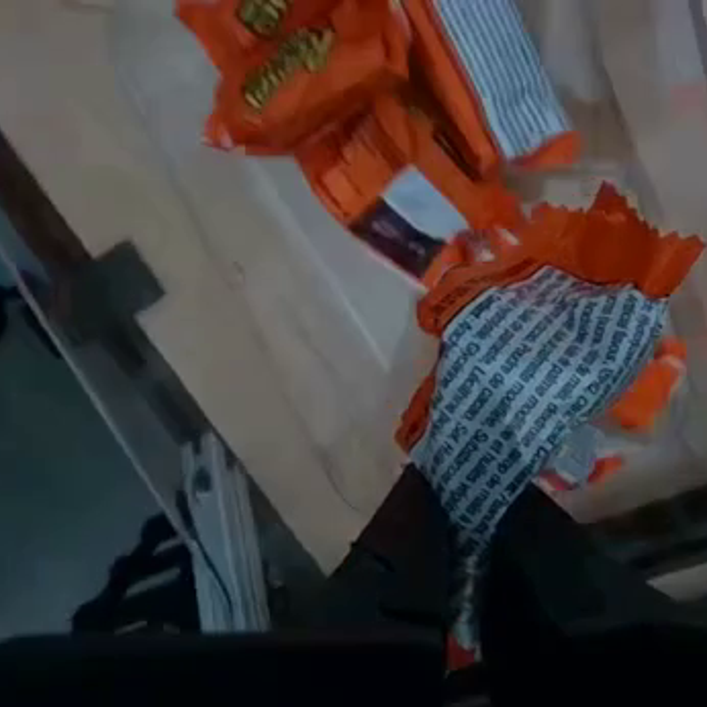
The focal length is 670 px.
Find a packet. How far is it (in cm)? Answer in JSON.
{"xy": [473, 48], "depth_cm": 18.3}
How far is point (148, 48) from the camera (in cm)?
22.2
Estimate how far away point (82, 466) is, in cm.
117.0
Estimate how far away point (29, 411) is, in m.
1.129
